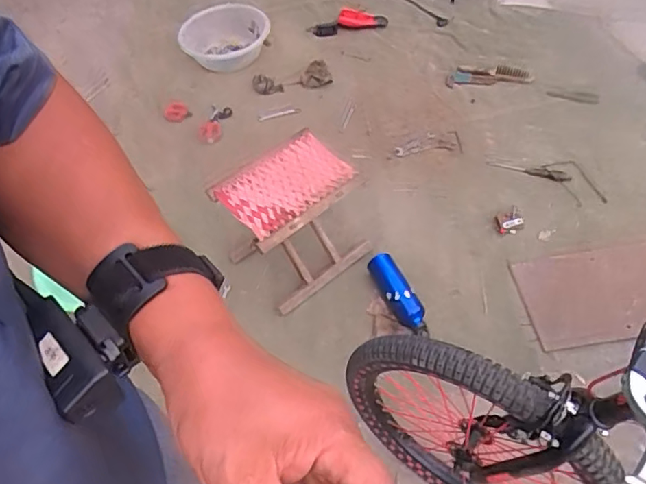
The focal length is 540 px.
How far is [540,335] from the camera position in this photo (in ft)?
4.175

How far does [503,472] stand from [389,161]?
1042mm

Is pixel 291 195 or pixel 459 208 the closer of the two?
pixel 291 195

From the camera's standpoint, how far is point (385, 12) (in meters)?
2.168

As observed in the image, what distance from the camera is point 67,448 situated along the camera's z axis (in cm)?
27.9

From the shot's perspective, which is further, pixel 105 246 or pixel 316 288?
pixel 316 288

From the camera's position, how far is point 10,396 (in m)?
0.250

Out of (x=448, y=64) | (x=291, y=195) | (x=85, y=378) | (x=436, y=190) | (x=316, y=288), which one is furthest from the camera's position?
(x=448, y=64)

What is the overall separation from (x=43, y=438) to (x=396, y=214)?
1.341 meters

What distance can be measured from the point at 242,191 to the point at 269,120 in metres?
0.704

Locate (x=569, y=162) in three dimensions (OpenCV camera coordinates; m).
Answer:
(0.692, -0.222, 1.513)

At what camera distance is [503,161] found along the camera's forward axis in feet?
5.114

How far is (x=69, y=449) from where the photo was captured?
0.280 m

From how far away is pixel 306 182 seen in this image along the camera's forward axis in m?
1.292

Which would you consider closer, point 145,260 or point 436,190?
point 145,260

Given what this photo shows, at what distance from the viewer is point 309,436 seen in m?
0.242

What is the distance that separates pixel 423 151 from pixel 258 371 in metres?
1.502

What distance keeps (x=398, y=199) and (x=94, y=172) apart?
131.3 centimetres

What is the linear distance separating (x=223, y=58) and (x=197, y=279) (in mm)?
1940

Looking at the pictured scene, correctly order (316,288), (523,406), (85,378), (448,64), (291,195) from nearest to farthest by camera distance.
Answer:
(85,378)
(523,406)
(291,195)
(316,288)
(448,64)

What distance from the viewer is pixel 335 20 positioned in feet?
7.102

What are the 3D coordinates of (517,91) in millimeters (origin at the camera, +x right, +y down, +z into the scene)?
(621, -481, 1720)

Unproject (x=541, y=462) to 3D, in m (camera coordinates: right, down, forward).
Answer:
(0.293, 0.296, 0.720)
